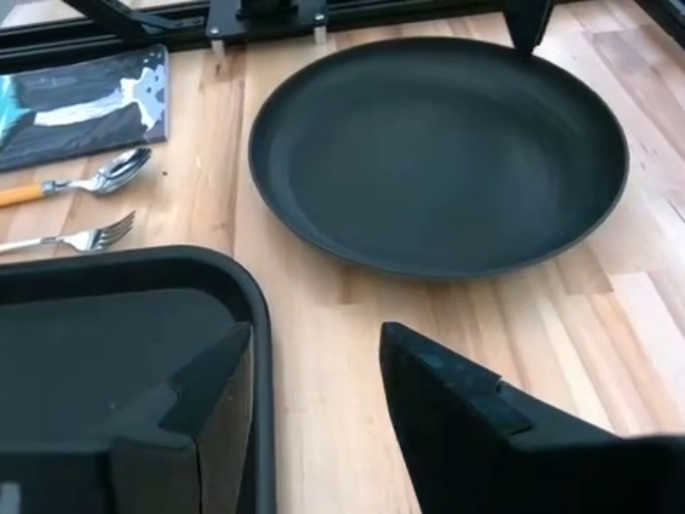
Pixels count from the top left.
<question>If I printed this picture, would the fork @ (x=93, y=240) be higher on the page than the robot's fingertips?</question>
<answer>yes</answer>
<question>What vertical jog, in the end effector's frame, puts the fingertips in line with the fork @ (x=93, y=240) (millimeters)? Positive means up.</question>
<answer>-52</answer>
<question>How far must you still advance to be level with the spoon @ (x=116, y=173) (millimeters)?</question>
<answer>277</answer>
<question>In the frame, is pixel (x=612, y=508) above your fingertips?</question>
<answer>no</answer>
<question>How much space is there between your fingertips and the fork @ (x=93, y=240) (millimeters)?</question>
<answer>281</answer>
